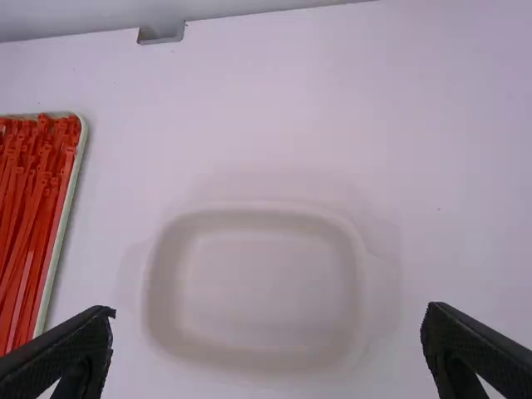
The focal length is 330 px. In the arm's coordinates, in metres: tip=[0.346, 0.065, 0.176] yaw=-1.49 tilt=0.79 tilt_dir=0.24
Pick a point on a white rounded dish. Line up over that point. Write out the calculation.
White rounded dish: pixel (249, 212)
Going straight down, the gripper lands at: (307, 316)
Offset right in the image ≈ -0.046 m
Offset up in the image ≈ 0.090 m
Image right, in the arm's axes = (cos(yaw), sin(yaw)) = (cos(-1.49), sin(-1.49)) = (0.081, -0.997)
Image up, in the arm's axes = (-sin(yaw), cos(yaw)) = (0.997, 0.081)
Move = offset right * image right + offset up * image up = -0.046 * (0.081, -0.997) + 0.090 * (0.997, 0.081) = (0.086, 0.053) m
Goal = tip + move = (0.346, 0.065) + (0.086, 0.053) = (0.432, 0.118) m
Length of the move = sqrt(0.086^2 + 0.053^2) = 0.101 m
Lined up already (within 0.02 m)? 0.101 >= 0.02, so no
